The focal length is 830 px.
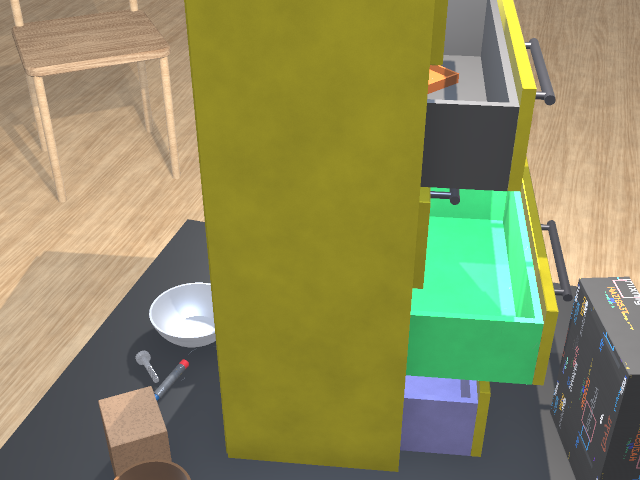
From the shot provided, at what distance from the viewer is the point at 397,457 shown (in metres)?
0.967

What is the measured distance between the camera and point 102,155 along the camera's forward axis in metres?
2.949

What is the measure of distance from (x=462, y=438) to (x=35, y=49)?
206.1 cm

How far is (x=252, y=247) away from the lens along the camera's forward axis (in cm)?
82.1

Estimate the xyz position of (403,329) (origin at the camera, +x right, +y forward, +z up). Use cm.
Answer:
(8.6, 85.8, -9.3)

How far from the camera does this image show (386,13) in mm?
675

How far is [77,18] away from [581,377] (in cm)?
232.8

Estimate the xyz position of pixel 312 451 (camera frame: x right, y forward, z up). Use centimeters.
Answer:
(-0.9, 97.7, -24.9)

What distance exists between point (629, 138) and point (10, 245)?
2177 millimetres

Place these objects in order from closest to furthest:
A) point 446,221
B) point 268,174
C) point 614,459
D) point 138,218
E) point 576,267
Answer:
point 268,174 < point 614,459 < point 446,221 < point 576,267 < point 138,218

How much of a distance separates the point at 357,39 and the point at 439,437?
49.9cm

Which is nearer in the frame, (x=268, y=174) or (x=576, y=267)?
(x=268, y=174)

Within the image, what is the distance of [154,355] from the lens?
1149 millimetres

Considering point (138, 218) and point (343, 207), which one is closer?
point (343, 207)

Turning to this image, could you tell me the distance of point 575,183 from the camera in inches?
109.61

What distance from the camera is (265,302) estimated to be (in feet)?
2.815

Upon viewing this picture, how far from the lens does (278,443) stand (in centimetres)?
97.5
